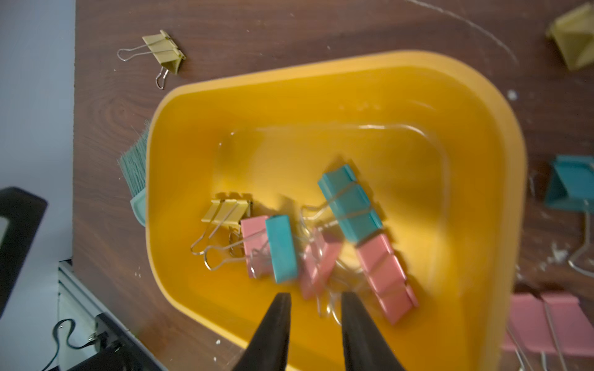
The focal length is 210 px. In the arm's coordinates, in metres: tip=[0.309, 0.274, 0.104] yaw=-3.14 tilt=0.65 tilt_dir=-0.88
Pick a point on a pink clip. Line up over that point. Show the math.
Pink clip: at (318, 264)
Going straight down, the gripper lands at: (350, 256)
Offset right in the picture: about -0.022 m
Offset up in the picture: about -0.007 m
Picture right, in the arm's axes = (cos(yaw), sin(yaw)) = (cos(-3.14), sin(-3.14)) = (-1.000, -0.002)
Picture up, in the arm's axes = (-sin(yaw), cos(yaw)) = (0.002, -1.000)
Move = offset right * picture right + offset up * picture up = -0.022 * (-1.000, -0.002) + (-0.007) * (0.002, -1.000) = (0.022, 0.007) m
New position = tip + move = (0.309, 0.274) + (0.022, 0.007) = (0.331, 0.281) m
Distance to move = sqrt(0.022^2 + 0.007^2) = 0.023 m
Lined up before the move (within 0.02 m)? 0.023 >= 0.02, so no
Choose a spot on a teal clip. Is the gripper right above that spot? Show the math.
Teal clip: at (349, 201)
Going straight down, the gripper lands at: (350, 256)
Offset right in the picture: about 0.003 m
Offset up in the picture: about 0.042 m
Picture right, in the arm's axes = (cos(yaw), sin(yaw)) = (cos(-3.14), sin(-3.14)) = (-1.000, -0.002)
Picture up, in the arm's axes = (-sin(yaw), cos(yaw)) = (0.002, -1.000)
Move = offset right * picture right + offset up * picture up = 0.003 * (-1.000, -0.002) + 0.042 * (0.002, -1.000) = (-0.003, -0.042) m
New position = tip + move = (0.309, 0.274) + (-0.003, -0.042) = (0.306, 0.232) m
Distance to move = sqrt((-0.003)^2 + (-0.042)^2) = 0.042 m
Lined up (within 0.02 m)? 0.042 >= 0.02, so no
